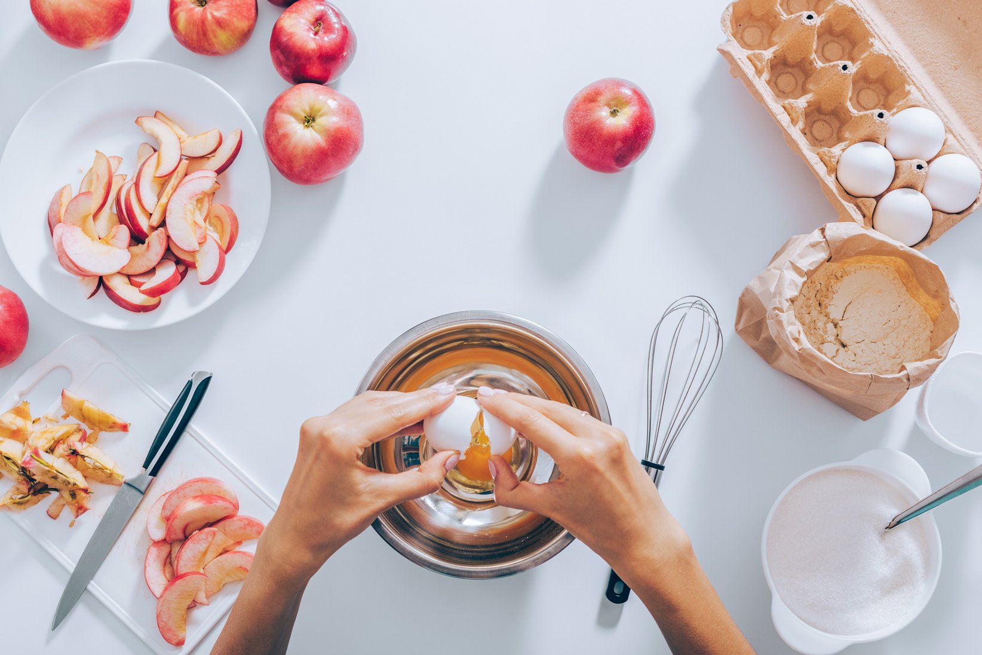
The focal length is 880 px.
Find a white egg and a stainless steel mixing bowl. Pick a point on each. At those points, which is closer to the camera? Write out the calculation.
White egg: at (460, 428), depth ≈ 56.8 cm
Stainless steel mixing bowl: at (457, 504), depth ≈ 64.7 cm
Compare the depths: 56.8 < 64.7
Closer: white egg
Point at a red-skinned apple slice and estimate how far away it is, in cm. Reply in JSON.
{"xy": [189, 212], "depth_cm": 66.6}
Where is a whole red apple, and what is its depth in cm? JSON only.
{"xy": [312, 134], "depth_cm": 66.0}
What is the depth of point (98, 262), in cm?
66.2
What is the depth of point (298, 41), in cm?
66.6
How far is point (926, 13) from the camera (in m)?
0.697
